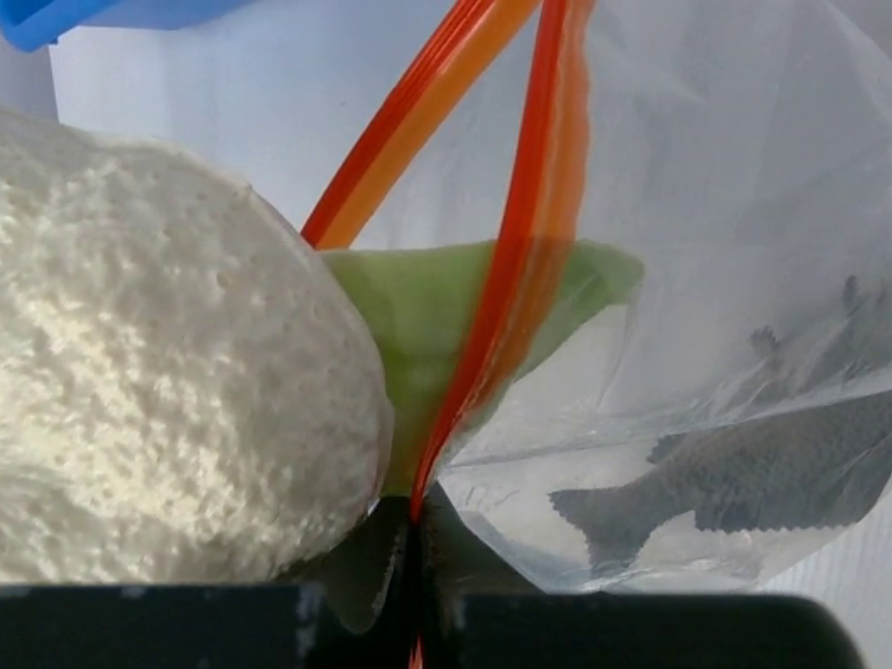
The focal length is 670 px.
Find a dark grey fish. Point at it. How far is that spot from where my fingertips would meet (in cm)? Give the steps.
Where the fingertips would meet: pixel (408, 464), depth ≈ 14.9 cm
Dark grey fish: pixel (813, 468), depth ≈ 29.9 cm
Ahead = object depth - fingertip depth = 29.9 - 14.9 = 15.0 cm
Right of the fingertips ≈ 18.4 cm
Down from the fingertips ≈ 2.0 cm
Total distance = √(ahead² + right² + down²) = √(15.0² + 18.4² + 2.0²) = 23.8 cm
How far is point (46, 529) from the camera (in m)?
0.086
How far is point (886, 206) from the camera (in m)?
0.276
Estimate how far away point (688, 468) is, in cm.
33.4
